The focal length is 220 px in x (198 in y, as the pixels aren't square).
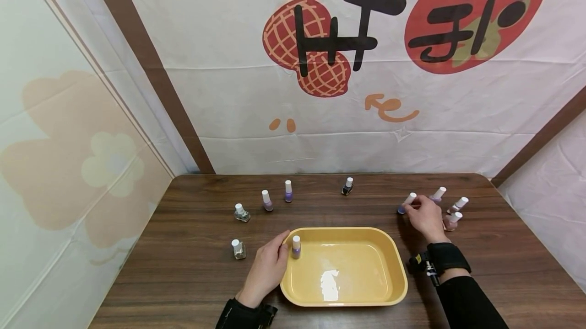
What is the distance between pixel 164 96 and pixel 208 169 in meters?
0.275

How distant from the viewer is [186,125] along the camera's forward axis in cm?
55.5

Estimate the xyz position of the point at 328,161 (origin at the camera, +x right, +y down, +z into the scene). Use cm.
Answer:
(7.9, -0.8, 69.9)

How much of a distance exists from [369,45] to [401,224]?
0.479 m

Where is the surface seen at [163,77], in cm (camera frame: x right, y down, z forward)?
(-29.4, -20.2, 46.2)

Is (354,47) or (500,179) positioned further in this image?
(500,179)

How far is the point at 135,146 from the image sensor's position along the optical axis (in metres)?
0.539

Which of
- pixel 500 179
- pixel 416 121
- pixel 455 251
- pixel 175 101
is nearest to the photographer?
pixel 455 251

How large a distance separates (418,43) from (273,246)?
0.527 m

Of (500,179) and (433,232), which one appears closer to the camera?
(433,232)

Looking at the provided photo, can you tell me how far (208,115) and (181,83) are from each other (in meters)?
0.091

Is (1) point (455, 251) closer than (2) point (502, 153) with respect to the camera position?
Yes

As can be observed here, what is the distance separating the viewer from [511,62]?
18.47 inches

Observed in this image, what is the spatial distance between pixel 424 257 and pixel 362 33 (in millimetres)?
504

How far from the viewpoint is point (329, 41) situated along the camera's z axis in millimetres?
424

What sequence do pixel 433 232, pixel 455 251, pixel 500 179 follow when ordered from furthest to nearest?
pixel 500 179 > pixel 433 232 > pixel 455 251

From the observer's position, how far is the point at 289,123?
0.563 metres

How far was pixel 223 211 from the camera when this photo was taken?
1.979 feet

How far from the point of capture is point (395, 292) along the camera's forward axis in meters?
0.451

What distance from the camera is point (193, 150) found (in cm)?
63.1

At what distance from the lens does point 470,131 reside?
0.603 m

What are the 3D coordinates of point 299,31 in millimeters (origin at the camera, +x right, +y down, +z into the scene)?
(-7, -272, 405)

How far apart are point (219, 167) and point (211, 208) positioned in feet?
0.478
